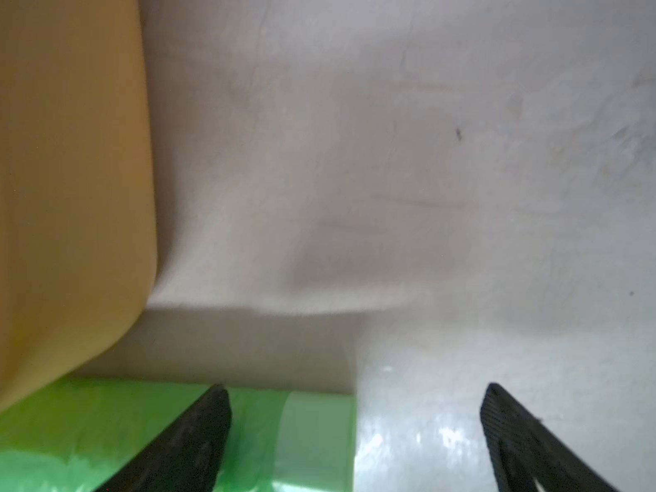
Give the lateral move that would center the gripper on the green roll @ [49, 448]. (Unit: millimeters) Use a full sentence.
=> Compared with the fingertips, the green roll @ [49, 448] sits off to the side by 106 millimeters to the left.
